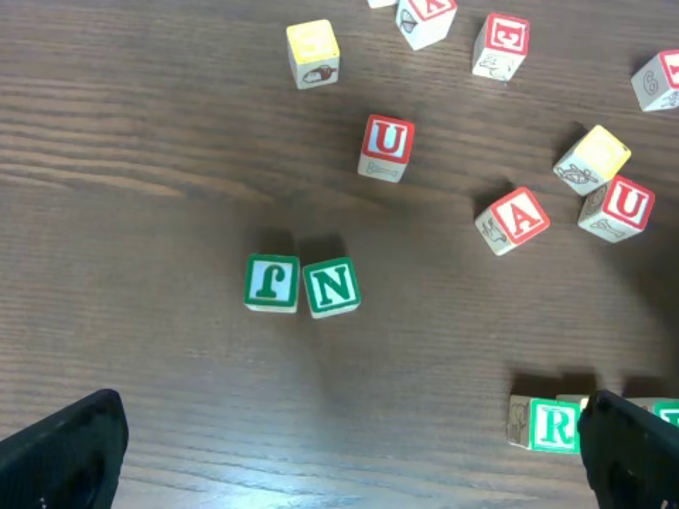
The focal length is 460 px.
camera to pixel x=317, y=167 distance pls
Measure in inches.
about 12.5 in
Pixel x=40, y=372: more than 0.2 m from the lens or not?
yes
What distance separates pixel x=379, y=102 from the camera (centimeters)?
about 33.3 cm
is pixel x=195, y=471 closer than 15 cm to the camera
no
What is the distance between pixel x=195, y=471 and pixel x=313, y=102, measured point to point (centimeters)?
about 25.3 cm
